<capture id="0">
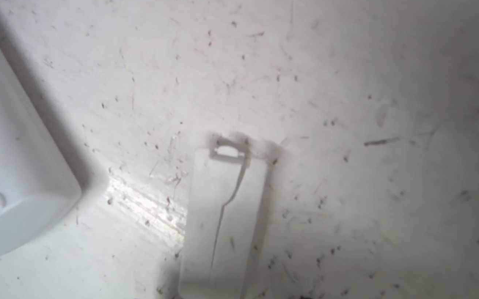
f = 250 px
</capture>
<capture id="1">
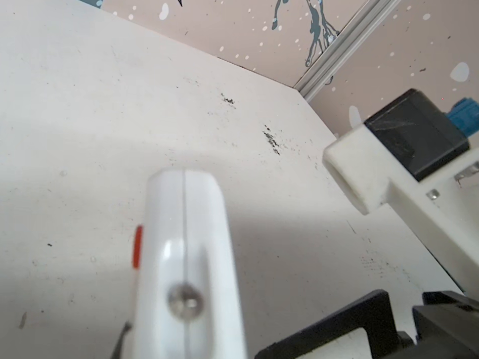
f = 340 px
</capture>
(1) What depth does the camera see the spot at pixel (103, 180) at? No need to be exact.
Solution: 273 millimetres
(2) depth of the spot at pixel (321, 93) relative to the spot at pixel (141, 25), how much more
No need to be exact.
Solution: 336 millimetres
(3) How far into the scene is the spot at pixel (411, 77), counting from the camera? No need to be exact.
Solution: 764 millimetres
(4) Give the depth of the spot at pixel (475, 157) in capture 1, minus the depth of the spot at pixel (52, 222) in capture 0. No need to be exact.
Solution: 49 millimetres
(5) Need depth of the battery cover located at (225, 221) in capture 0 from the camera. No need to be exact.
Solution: 95 millimetres
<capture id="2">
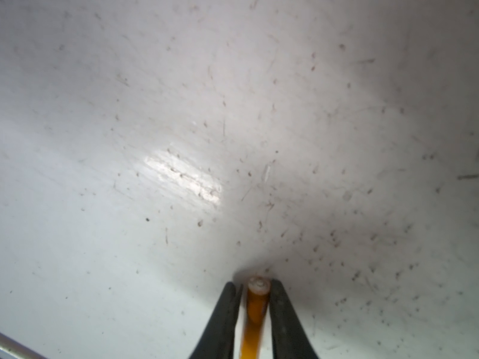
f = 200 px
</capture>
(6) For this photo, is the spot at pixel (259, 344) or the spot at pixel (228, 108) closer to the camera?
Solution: The spot at pixel (228, 108)
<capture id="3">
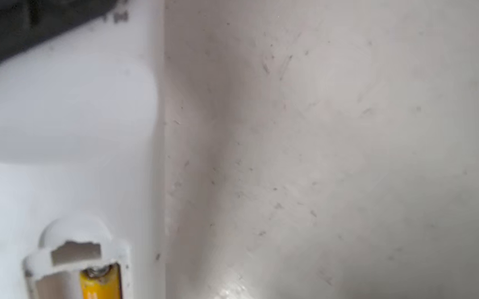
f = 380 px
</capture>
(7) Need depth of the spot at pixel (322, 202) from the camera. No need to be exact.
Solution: 138 millimetres
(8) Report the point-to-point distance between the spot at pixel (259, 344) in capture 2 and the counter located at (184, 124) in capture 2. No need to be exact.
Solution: 104 millimetres
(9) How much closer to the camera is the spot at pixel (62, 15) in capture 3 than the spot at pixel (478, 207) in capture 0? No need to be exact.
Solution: 21 millimetres
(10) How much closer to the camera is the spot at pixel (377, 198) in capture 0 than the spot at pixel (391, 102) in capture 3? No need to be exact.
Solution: 44 millimetres
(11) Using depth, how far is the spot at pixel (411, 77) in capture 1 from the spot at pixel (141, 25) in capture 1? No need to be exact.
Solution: 560 millimetres
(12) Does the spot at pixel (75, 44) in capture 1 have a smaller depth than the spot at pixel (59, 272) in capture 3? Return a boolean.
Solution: False
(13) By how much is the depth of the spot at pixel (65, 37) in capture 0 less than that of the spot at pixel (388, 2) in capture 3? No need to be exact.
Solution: 38 millimetres
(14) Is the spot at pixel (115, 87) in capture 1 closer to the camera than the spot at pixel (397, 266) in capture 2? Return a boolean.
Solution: False
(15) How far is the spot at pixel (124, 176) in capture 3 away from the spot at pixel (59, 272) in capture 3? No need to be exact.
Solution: 35 millimetres
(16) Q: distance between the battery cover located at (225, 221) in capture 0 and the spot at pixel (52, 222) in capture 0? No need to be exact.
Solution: 76 millimetres
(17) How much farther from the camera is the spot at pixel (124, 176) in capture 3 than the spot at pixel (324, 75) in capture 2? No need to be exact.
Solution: 21 millimetres
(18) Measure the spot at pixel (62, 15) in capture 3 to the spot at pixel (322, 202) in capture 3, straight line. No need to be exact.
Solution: 101 millimetres
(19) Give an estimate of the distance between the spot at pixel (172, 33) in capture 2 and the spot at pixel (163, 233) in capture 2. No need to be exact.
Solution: 76 millimetres
